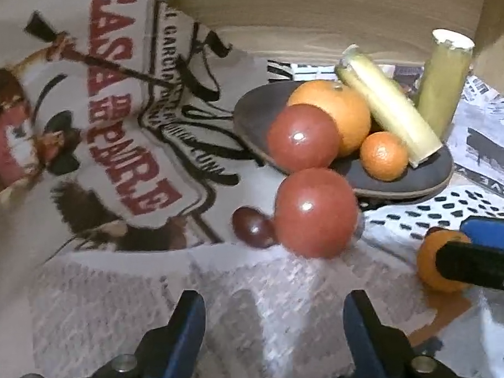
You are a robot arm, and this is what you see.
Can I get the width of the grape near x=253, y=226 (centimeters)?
2.0 centimeters
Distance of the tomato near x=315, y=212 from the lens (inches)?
6.6 inches
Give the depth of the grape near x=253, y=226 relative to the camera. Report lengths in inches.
7.3 inches
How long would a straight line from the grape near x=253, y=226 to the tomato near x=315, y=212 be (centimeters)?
3.7 centimeters
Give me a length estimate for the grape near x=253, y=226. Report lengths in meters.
0.029 meters
